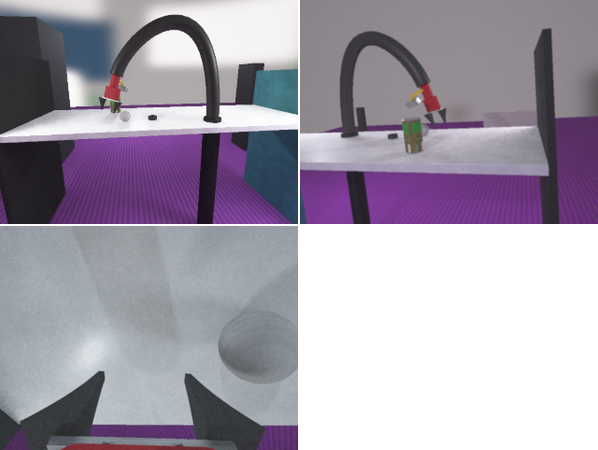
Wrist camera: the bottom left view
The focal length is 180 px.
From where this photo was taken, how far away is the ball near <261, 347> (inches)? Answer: roughly 4.6 in
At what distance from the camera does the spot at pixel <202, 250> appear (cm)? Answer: roughly 13.7 cm
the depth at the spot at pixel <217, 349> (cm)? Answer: roughly 18.5 cm
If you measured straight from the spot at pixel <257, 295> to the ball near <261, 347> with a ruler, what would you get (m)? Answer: roughly 0.054 m
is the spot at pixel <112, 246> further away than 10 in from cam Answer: no
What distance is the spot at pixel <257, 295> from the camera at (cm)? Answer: roughly 14.7 cm
